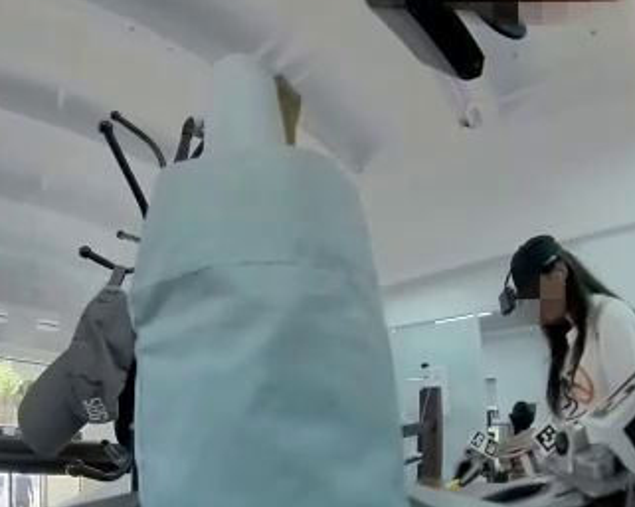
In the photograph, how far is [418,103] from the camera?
262.8 cm

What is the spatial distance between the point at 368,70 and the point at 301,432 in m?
2.811

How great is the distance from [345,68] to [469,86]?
38.18 inches

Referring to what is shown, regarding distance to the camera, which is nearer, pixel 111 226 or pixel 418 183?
pixel 418 183

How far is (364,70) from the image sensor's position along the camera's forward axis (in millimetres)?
2383

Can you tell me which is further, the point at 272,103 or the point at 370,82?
the point at 370,82

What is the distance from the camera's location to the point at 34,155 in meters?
2.513

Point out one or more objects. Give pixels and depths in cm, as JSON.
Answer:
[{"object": "pale blue folded umbrella", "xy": [266, 422], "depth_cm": 5.3}]

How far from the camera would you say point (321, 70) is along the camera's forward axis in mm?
2389

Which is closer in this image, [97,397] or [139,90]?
[97,397]

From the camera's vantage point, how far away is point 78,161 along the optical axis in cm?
276.2

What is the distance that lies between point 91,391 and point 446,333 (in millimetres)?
4247

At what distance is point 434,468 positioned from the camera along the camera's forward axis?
5.786 feet

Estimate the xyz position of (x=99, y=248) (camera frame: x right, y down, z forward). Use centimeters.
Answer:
(-318.4, -23.0, 382.1)

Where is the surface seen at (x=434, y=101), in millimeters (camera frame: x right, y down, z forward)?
(1016, -1343, 2580)

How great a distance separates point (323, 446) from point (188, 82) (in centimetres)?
302.5

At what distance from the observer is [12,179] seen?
263.3cm

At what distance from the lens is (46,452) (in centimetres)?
23.7
